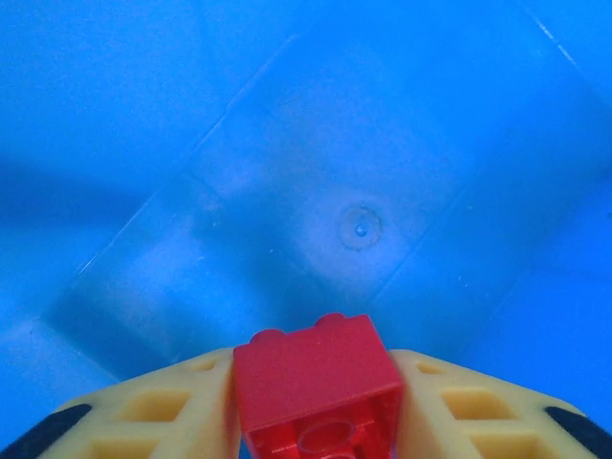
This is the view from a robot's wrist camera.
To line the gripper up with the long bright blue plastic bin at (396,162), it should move 0.030 meters right and 0.035 meters up.
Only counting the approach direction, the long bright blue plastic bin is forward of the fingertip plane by 0.068 meters.
